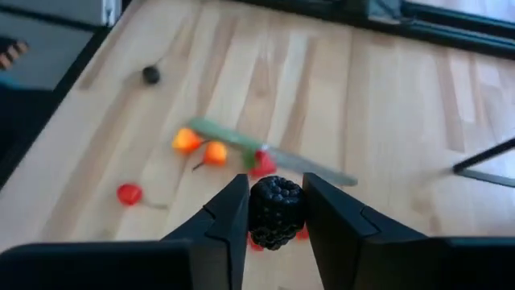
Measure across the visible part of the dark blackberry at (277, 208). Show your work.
Actual size ≈ 2.8 cm
Edge pixels: (277, 176), (277, 249)
Size in the image = 249 − 176 = 73 px
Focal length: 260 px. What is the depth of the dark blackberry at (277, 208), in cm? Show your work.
Depth = focal length × actual size ÷ size in the image = 260 × 2.8 ÷ 73 = 10.0 cm
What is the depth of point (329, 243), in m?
0.081
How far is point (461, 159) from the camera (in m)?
0.343
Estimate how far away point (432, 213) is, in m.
0.308
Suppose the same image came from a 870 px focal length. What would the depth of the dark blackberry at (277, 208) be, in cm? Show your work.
Depth = focal length × actual size ÷ size in the image = 870 × 2.8 ÷ 73 = 33.4 cm
